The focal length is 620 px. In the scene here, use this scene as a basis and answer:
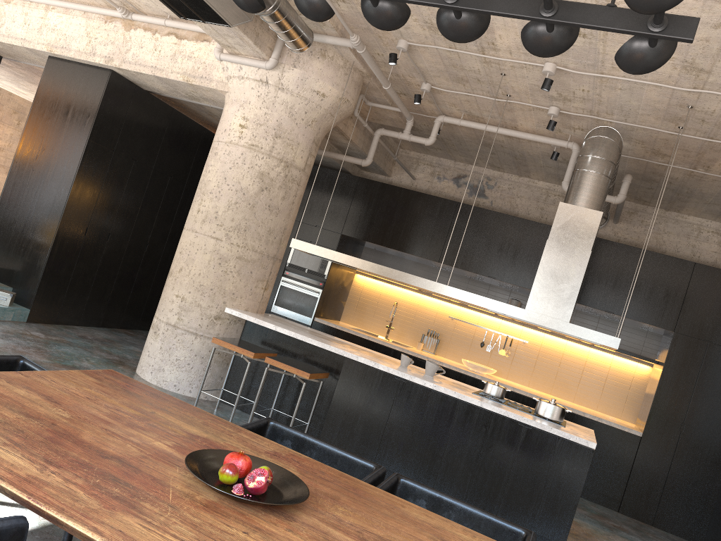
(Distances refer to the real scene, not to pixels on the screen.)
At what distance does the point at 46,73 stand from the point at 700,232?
8.45 meters

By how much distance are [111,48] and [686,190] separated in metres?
6.77

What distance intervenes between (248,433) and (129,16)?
567 cm

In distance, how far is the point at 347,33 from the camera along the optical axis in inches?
229

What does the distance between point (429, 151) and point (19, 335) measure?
5.92 metres

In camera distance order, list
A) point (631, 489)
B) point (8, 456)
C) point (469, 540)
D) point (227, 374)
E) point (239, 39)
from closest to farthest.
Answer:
point (8, 456), point (469, 540), point (239, 39), point (227, 374), point (631, 489)

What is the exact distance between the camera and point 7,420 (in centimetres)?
204

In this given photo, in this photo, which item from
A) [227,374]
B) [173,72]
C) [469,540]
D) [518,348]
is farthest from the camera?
[518,348]

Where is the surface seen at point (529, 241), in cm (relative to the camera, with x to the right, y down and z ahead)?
(214, -37, 789)

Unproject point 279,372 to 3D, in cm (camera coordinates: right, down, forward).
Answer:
(-72, 91, 556)

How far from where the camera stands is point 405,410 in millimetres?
5338

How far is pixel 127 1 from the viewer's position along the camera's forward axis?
259 inches

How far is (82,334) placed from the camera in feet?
24.1

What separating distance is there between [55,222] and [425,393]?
465 cm

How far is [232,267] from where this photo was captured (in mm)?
6164

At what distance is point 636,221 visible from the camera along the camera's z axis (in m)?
8.47

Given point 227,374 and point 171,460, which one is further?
point 227,374

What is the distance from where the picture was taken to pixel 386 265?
9.54 metres

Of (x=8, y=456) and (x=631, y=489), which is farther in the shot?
(x=631, y=489)

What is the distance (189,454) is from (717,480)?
677 cm

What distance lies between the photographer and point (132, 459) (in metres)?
2.05

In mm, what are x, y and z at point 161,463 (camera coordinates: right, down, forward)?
(-666, 647, 2090)
